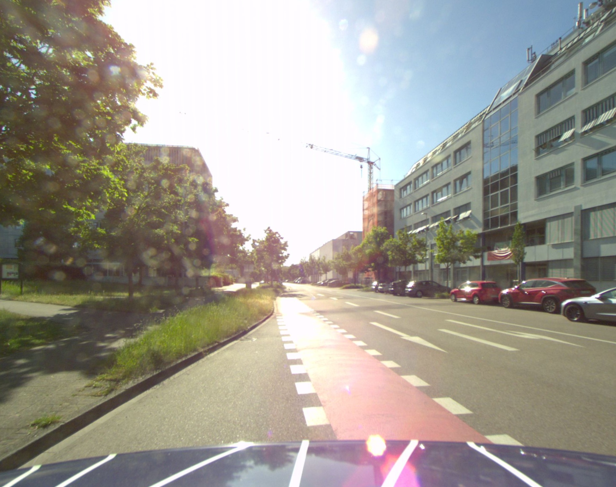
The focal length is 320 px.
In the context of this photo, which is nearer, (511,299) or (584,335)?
(584,335)

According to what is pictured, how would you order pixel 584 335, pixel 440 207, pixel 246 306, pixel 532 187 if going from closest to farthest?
pixel 584 335
pixel 246 306
pixel 532 187
pixel 440 207

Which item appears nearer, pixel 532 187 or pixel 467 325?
pixel 467 325

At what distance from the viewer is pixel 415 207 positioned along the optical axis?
5126 cm

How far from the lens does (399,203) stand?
188 ft

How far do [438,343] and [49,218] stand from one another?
1013cm

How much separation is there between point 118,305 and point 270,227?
27.9 metres

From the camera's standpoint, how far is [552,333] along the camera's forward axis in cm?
945

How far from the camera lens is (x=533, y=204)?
2849 centimetres

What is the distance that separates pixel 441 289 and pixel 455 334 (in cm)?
1989

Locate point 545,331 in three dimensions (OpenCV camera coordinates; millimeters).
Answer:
(7316, 2734, 9707)

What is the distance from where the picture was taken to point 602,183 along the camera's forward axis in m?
22.8

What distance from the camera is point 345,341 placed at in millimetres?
8563

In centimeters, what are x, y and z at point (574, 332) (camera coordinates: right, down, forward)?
(816, 275, 967)

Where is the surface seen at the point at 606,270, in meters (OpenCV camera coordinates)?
(20.45, 1.94, 22.06)

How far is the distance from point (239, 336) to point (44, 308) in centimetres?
1031

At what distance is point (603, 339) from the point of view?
845 centimetres

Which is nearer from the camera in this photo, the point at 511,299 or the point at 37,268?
the point at 511,299

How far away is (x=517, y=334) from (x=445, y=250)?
16.7m

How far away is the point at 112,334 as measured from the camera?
28.1 ft

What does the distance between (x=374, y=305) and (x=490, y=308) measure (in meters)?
6.49

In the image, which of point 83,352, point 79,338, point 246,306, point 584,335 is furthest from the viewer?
point 246,306

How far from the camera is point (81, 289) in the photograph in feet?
80.4
